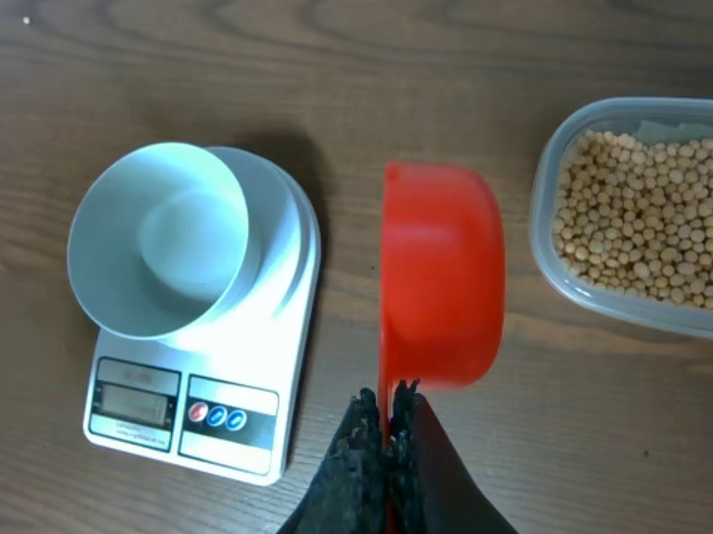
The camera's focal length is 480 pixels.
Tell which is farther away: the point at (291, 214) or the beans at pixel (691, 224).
point at (291, 214)

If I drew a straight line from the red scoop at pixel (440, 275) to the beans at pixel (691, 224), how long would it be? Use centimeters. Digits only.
22.0

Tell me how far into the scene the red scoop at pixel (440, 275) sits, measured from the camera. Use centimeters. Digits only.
10.1

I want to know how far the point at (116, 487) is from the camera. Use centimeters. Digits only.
35.1

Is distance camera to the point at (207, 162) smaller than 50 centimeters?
yep

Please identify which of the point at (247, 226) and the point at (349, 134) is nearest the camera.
point at (247, 226)

